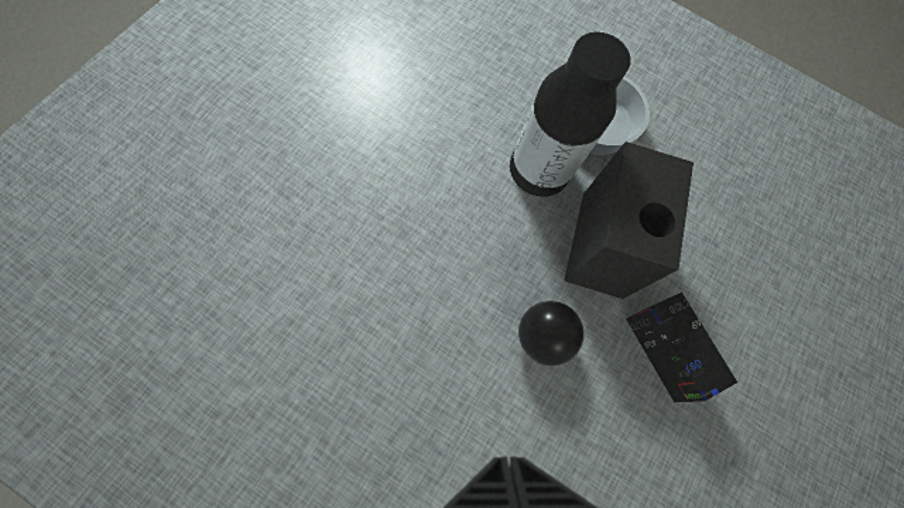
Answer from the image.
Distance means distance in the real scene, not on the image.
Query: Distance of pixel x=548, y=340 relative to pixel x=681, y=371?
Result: 8.5 centimetres.
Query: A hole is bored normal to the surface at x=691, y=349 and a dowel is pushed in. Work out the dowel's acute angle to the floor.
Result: 90°.
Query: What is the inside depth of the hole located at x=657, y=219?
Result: 2.4 centimetres.
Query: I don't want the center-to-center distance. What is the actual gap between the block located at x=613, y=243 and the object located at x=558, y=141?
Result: 1.3 centimetres.
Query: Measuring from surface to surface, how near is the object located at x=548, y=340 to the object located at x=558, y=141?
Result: 8.2 centimetres.
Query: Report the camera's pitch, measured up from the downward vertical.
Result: 19°.
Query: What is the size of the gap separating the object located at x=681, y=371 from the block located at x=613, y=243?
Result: 1.2 centimetres.
